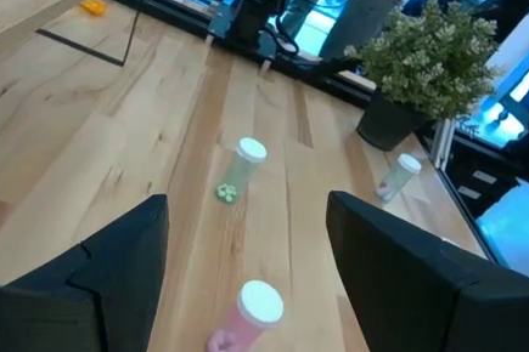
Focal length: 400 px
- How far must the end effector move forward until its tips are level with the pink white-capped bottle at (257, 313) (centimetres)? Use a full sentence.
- Along the tool axis, the pink white-capped bottle at (257, 313) sits beyond the tool tip by 7.6 cm.
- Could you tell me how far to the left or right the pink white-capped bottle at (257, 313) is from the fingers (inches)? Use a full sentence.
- Measured sideways from the fingers, the position of the pink white-capped bottle at (257, 313) is 0.6 in to the right.
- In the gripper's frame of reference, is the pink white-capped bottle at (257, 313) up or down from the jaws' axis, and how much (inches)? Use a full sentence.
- For the arm to point straight at the pink white-capped bottle at (257, 313), its up/down shift in the end effector's frame is 4.3 in down.
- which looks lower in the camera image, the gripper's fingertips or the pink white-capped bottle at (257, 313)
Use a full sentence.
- In the camera image, the pink white-capped bottle at (257, 313) appears lower than the gripper's fingertips.
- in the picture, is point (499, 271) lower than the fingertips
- Yes.
